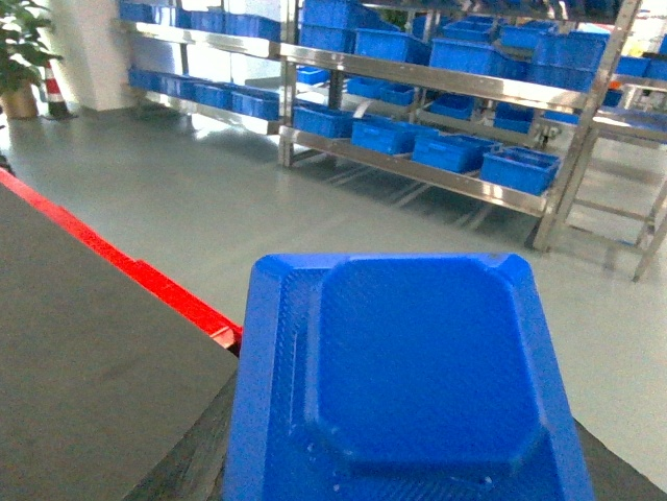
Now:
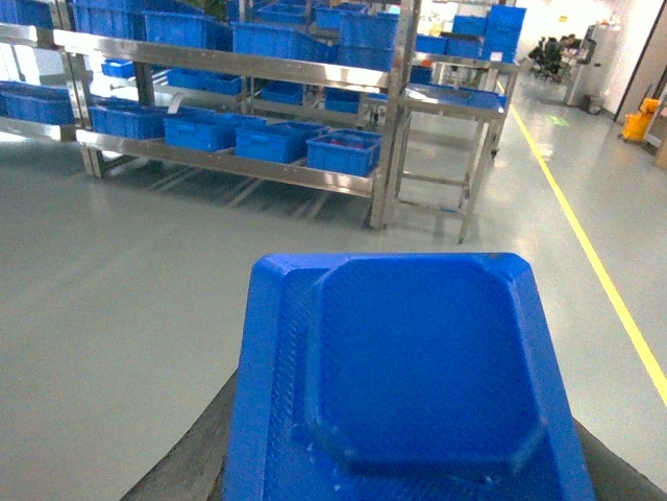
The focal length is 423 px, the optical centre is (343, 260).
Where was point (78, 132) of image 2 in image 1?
[281, 127]
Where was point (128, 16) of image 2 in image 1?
[343, 32]
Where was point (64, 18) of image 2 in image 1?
[290, 34]
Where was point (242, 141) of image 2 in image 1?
[420, 148]
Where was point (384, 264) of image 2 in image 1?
on the gripper
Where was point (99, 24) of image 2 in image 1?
[318, 39]
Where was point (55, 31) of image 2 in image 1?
[282, 44]
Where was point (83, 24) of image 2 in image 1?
[305, 39]
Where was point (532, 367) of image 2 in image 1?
on the gripper
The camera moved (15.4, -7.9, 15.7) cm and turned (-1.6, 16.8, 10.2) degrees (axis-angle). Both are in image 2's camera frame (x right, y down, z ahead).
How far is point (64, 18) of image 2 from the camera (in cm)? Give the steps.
Match in image 1: (290, 34)
Lens distortion: small
Corrected for the turn = (290, 34) rotated by (1.6, -16.8, -10.2) degrees = (107, 21)
Shift in x = 107 - 64 = 43 px
Pixels from centre = 107 - 343 = -236 px
Depth = (focal length * move right - pixels from centre * move ahead) / shift = (423 * 15.4 - (-236) * 15.7) / 43 = (6514.2 - (-3705.2)) / 43 = 10219.4 / 43 = 237.7 cm
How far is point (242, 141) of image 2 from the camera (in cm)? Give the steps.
Match in image 1: (420, 148)
Lens distortion: small
Corrected for the turn = (420, 148) rotated by (1.6, -16.8, -10.2) degrees = (273, 135)
Shift in x = 273 - 242 = 31 px
Pixels from centre = 273 - 343 = -70 px
Depth = (focal length * move right - pixels from centre * move ahead) / shift = (423 * 15.4 - (-70) * 15.7) / 31 = (6514.2 - (-1099)) / 31 = 7613.2 / 31 = 245.6 cm
